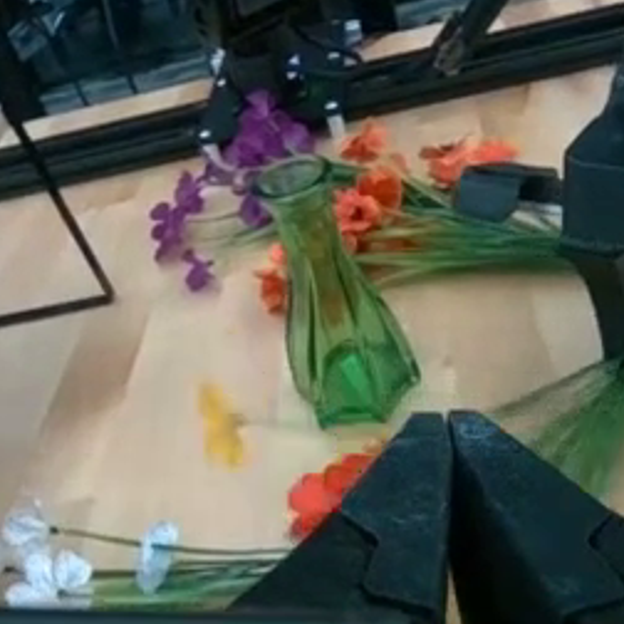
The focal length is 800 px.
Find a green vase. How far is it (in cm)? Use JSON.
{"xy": [350, 355], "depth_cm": 39.0}
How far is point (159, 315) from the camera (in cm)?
52.7
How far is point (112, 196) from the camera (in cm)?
68.2
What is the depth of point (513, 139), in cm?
60.0
